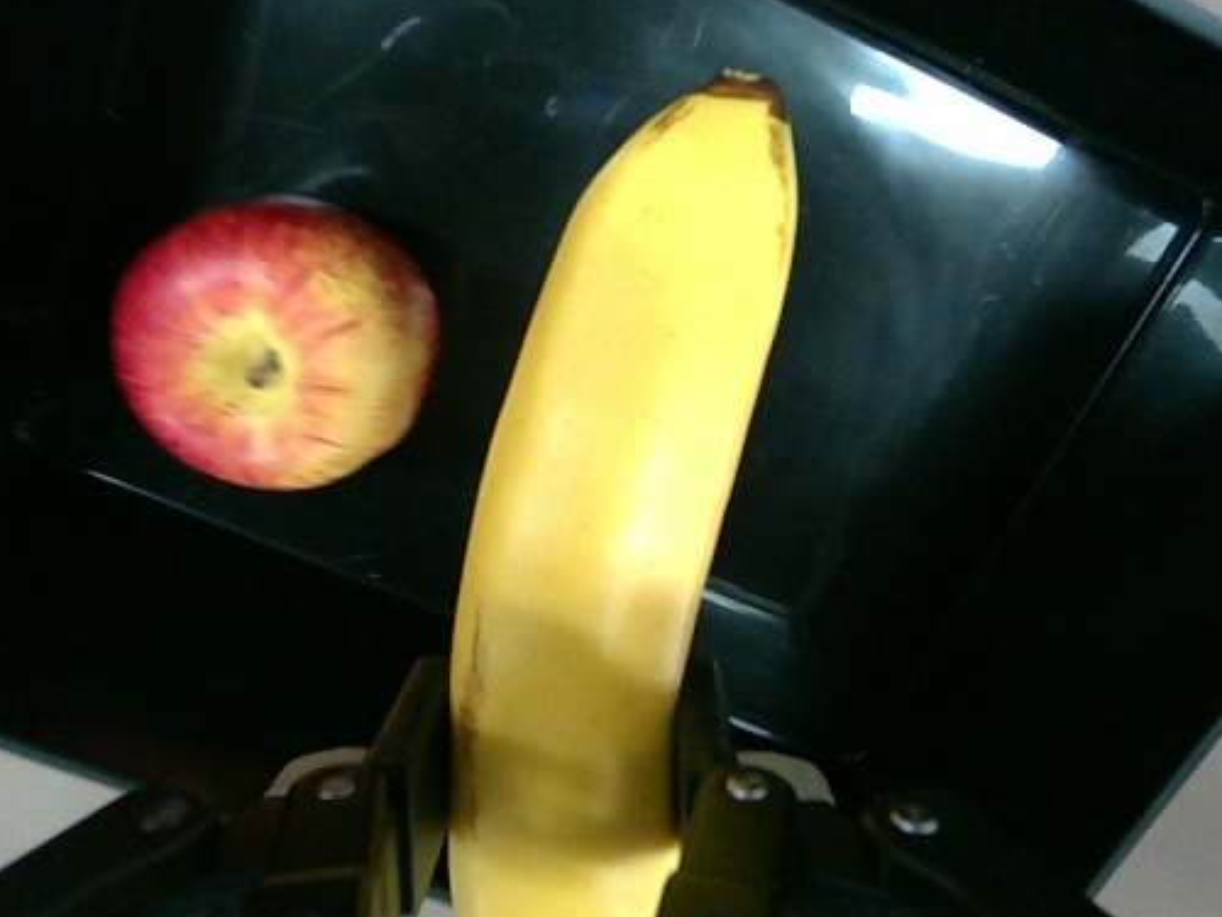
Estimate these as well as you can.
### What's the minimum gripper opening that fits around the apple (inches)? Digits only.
3.0

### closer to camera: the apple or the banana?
banana

